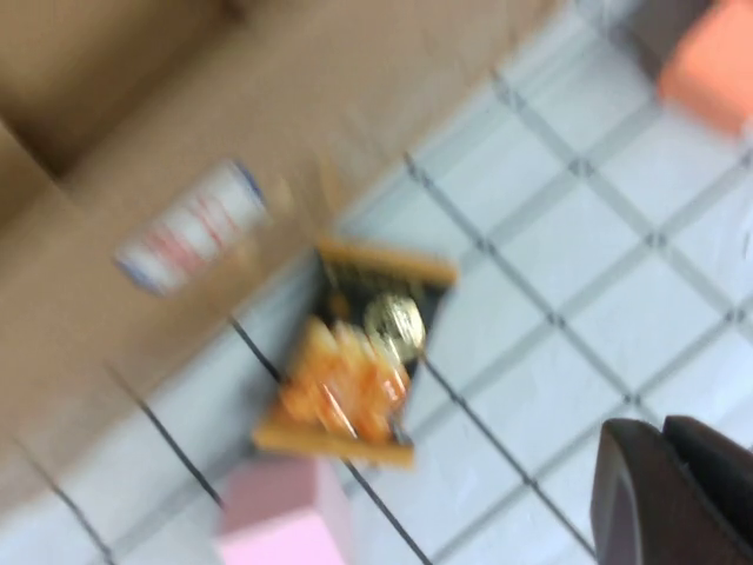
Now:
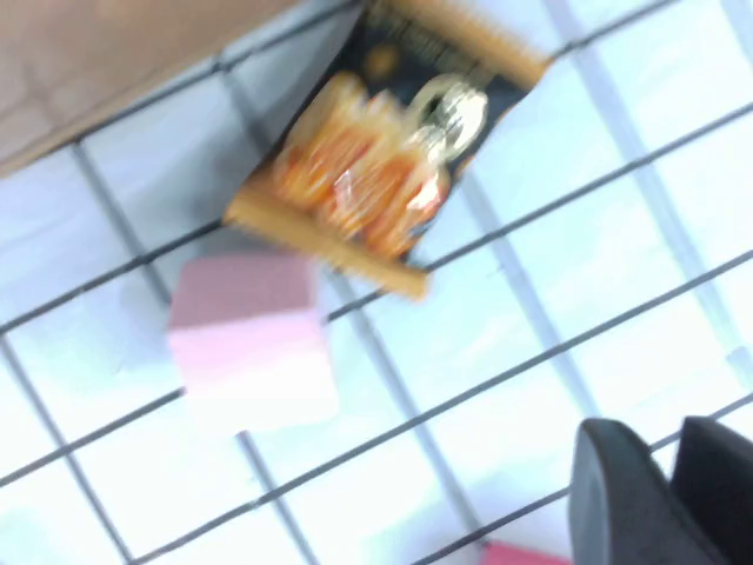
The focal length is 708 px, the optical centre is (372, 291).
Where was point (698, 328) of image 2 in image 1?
hidden
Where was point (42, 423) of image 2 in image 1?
out of view
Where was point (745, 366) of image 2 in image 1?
hidden
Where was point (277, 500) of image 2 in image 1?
out of view
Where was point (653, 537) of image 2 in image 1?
on the gripper
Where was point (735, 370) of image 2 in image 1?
hidden
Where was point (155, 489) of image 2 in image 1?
out of view
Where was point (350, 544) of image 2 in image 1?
out of view
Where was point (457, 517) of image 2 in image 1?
out of view
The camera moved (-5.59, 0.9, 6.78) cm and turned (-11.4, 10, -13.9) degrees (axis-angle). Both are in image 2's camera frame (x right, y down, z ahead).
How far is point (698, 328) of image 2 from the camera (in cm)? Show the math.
Match in image 1: hidden, so can't triangulate
Estimated depth ~ 21.7 cm
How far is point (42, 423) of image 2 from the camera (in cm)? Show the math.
Match in image 1: out of view, so can't triangulate
Estimated depth ~ 21.7 cm
